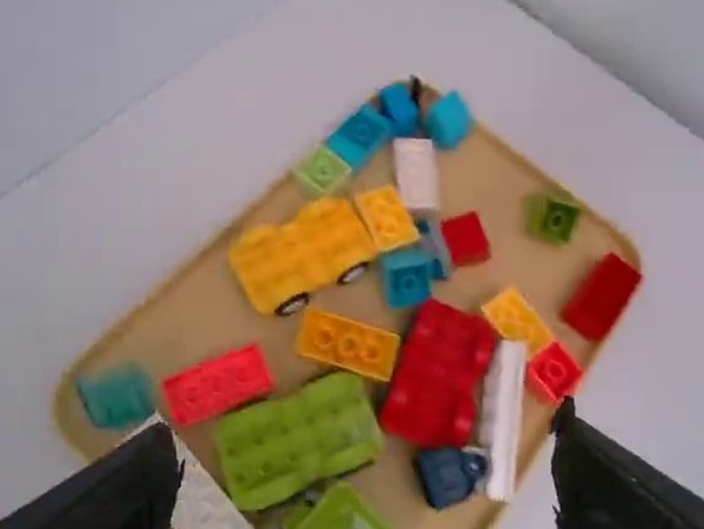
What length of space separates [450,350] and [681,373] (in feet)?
0.652

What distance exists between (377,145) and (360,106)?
0.058 metres

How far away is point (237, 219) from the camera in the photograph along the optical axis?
0.361 m

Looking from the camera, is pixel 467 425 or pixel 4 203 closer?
pixel 467 425

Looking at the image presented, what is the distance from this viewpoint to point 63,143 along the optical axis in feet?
1.217

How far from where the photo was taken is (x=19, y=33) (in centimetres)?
29.3

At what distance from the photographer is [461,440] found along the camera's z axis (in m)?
0.298

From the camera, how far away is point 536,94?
45.8 cm

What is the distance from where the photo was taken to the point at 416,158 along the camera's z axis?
393 mm

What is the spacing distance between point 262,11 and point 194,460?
39.0 cm

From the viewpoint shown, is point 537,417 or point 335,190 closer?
point 537,417

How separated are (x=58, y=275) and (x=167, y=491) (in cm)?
30.8

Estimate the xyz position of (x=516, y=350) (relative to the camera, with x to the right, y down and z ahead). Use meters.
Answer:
(0.108, 0.056, 0.312)

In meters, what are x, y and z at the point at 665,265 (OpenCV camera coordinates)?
(0.267, 0.000, 0.401)

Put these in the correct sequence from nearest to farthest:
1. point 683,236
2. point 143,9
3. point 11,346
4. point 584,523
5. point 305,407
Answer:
point 584,523 < point 305,407 < point 11,346 < point 143,9 < point 683,236

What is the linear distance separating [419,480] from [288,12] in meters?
0.422

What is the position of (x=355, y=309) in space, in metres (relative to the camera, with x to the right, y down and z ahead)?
(0.002, 0.033, 0.351)

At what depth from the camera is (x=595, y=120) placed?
45.5cm

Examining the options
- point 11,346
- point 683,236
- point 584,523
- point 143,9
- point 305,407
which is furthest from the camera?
point 683,236

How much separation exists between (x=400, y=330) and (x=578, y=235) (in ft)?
0.581

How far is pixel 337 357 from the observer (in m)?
0.318

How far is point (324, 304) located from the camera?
0.350m
